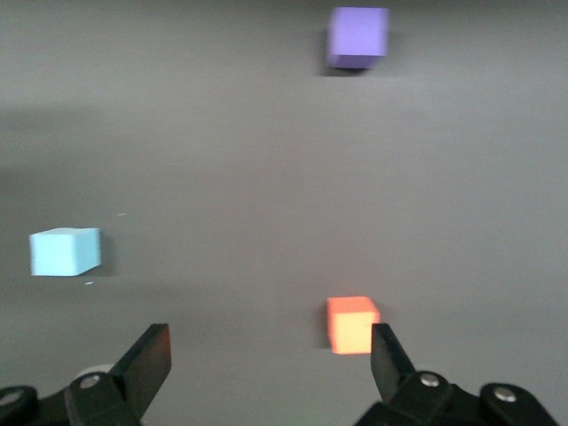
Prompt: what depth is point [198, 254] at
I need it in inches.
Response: 21.4

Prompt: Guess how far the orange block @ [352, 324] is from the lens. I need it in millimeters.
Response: 502

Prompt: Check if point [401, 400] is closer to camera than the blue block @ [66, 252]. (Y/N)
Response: Y

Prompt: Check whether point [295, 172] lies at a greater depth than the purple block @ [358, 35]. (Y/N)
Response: Y

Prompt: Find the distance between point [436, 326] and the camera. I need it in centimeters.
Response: 56.0

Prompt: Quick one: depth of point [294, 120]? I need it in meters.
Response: 0.518

